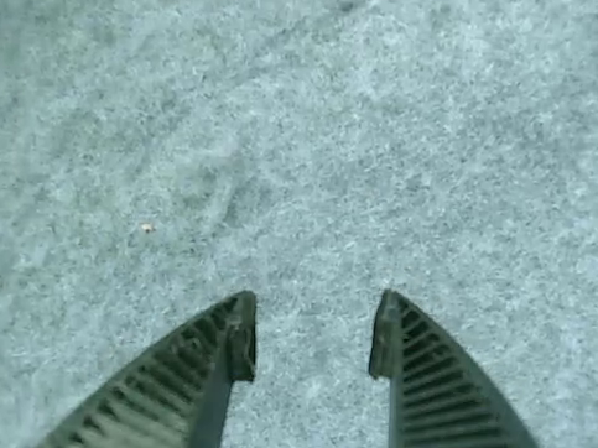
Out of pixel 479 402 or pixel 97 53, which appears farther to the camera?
pixel 97 53

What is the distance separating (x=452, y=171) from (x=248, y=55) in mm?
79

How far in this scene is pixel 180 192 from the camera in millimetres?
188

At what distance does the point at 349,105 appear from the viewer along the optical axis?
184 mm

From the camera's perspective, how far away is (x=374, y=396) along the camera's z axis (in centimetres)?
18.2

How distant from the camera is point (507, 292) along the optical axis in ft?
0.591

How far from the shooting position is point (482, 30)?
0.599 ft

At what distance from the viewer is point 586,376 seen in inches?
7.02

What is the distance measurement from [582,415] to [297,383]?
8.9cm

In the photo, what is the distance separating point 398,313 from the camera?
0.395ft

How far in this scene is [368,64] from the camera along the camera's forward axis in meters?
0.185

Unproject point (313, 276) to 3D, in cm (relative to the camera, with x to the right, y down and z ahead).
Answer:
(0.5, 1.7, 18.3)

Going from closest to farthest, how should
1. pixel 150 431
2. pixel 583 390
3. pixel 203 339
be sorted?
pixel 150 431 < pixel 203 339 < pixel 583 390

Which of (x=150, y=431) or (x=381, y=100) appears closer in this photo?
(x=150, y=431)

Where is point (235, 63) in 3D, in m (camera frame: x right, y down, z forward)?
(-0.022, -0.055, 0.189)

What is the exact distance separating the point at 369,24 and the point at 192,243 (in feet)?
0.310

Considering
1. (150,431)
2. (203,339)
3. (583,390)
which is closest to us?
(150,431)

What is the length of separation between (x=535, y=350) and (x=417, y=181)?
0.065m

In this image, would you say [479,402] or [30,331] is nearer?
[479,402]

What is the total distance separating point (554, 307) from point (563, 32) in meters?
0.089

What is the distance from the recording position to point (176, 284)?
0.187 m

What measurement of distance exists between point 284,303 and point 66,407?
8.1cm

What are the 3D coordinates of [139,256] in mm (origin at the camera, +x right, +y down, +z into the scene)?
(-54, 11, 188)
